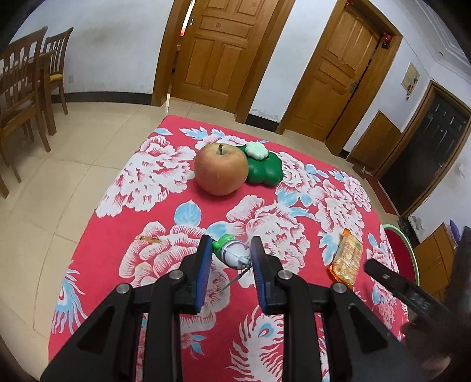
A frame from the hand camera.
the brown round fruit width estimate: 6.6 cm
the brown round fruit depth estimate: 20.2 cm
